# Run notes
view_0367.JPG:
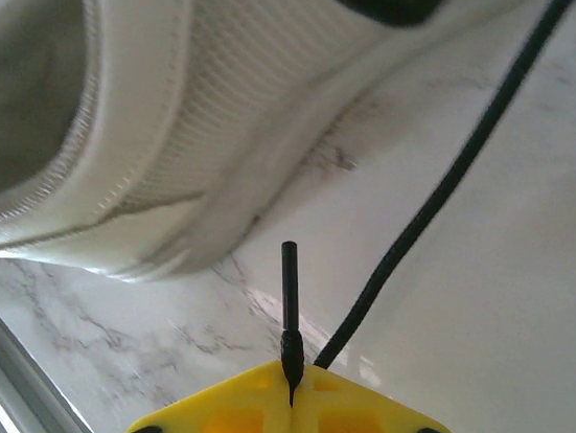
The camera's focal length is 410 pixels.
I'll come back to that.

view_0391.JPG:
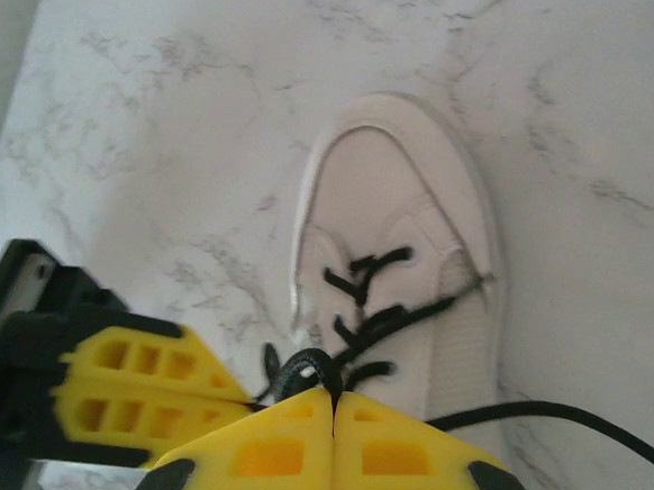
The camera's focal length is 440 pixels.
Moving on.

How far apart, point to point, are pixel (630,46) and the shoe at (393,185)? about 4.2 in
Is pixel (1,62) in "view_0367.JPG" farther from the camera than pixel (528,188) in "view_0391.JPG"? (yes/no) no
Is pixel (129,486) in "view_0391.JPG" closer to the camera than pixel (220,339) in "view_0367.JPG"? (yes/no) no
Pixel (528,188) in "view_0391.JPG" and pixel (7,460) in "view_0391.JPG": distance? about 8.3 in
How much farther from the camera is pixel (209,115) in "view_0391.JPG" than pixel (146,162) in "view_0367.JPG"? 8.7 in
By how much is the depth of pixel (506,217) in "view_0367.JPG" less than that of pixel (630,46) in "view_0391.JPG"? 2.5 in
